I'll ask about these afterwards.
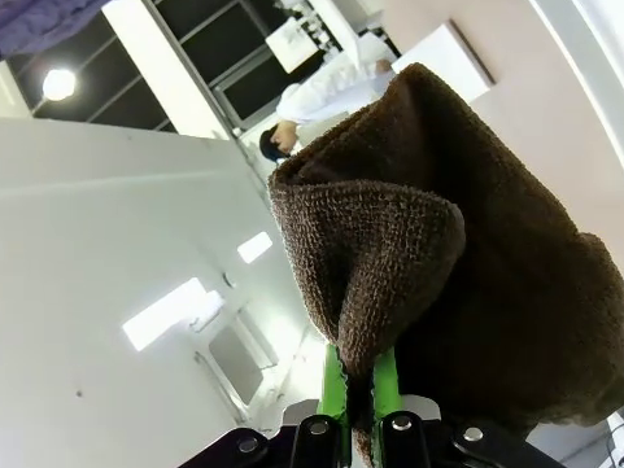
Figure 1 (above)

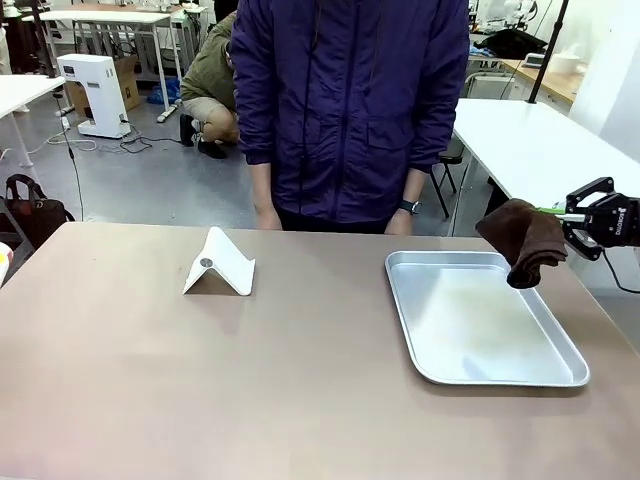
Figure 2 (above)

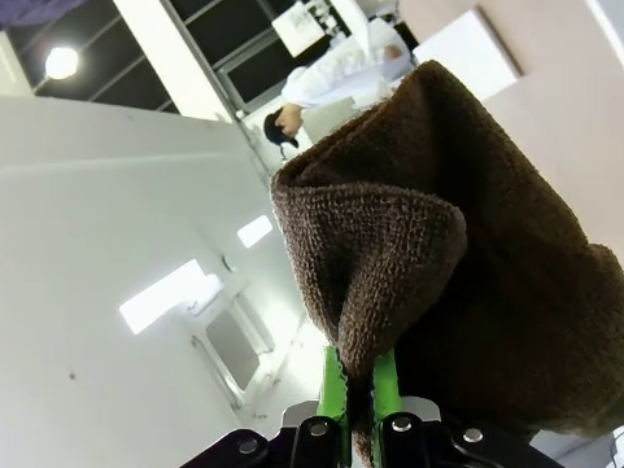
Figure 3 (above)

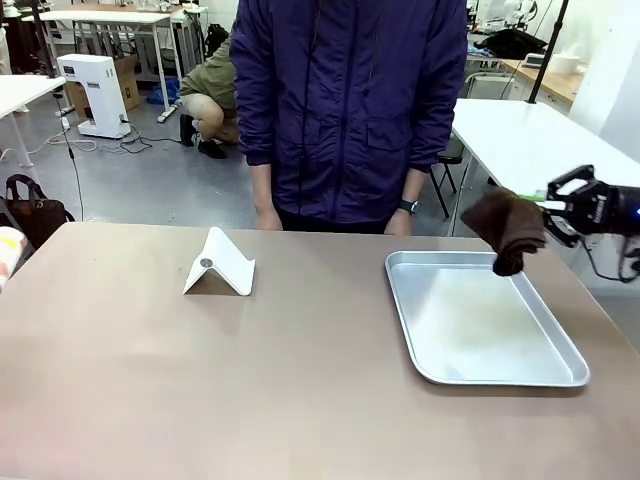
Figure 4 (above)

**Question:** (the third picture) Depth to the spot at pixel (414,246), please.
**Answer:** about 0.11 m

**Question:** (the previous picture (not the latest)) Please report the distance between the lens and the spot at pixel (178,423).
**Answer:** about 2.29 m

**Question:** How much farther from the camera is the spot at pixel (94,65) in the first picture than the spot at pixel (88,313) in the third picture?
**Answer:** 3.17 m

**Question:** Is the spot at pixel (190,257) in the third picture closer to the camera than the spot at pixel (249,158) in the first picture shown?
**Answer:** yes

